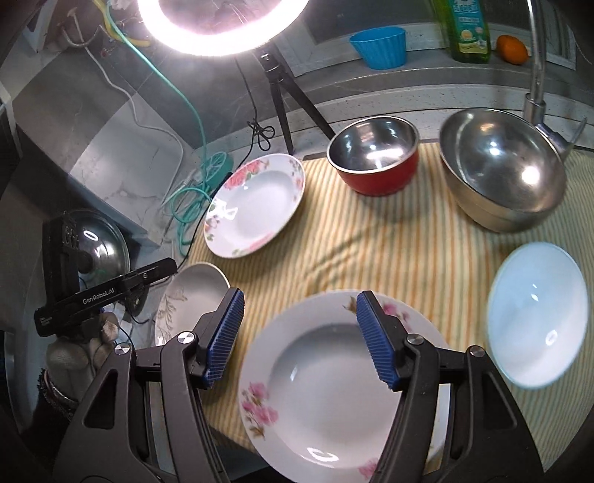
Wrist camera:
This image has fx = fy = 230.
**Question:** Under 23 in from the camera, the red steel-lined bowl at 375,158?
**Answer:** yes

**Question:** What is the distance between the camera and the surface at 173,153?
**Answer:** 21.9 in

**Question:** What is the Euclidean distance between the surface at 445,108 and the red steel-lined bowl at 375,158?
**Answer:** 9.2 in

**Question:** Is the surface at 362,141 more distant from the camera than 20 in?
**Answer:** no

**Question:** Is the surface at 214,83 less than 11 in away from where the picture was taken?
**Answer:** no

**Question:** Of the two, the surface at 386,248 and the surface at 182,300, which one is farther back?
**Answer:** the surface at 182,300

**Question:** How far is it from the surface at 173,153 over to the surface at 182,300?
**Answer:** 17.6 in

